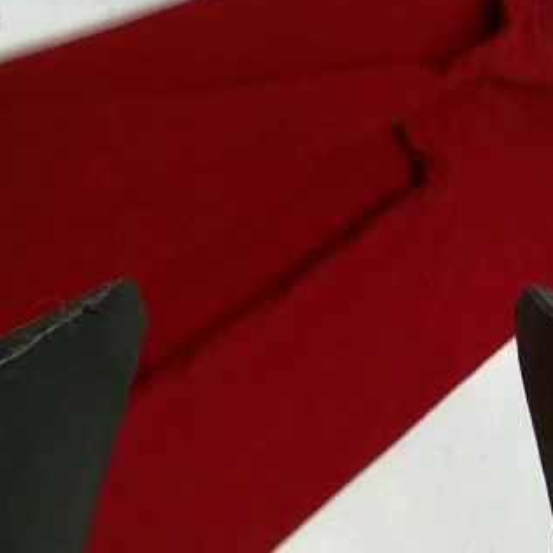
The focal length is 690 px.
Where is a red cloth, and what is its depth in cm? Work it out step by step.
Position in the image: (334, 155)
Opposite edges: (160, 11), (329, 495)
Apparent span = √((329 − 160)² + (495 − 11)²) = 513 px
Actual span ≈ 23.9 cm
Depth = focal length × actual span / apparent span = 690 × 23.9 / 513 = 32.1 cm
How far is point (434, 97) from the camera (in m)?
0.359
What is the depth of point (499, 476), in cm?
43.9
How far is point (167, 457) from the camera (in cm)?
28.4
